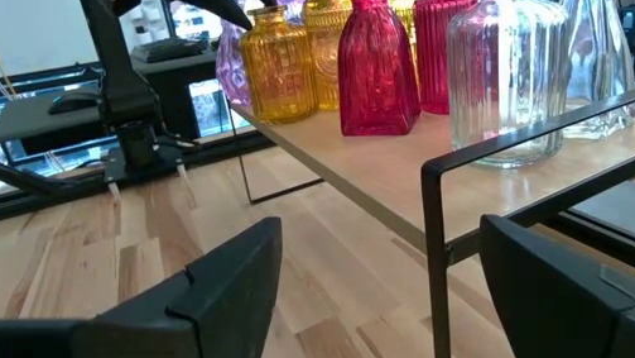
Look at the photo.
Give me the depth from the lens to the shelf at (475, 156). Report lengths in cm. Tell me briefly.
Somewhere near 15.4 cm.
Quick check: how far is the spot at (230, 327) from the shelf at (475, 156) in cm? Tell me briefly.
About 11.7 cm.
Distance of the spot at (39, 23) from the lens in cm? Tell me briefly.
It's 272.8 cm away.
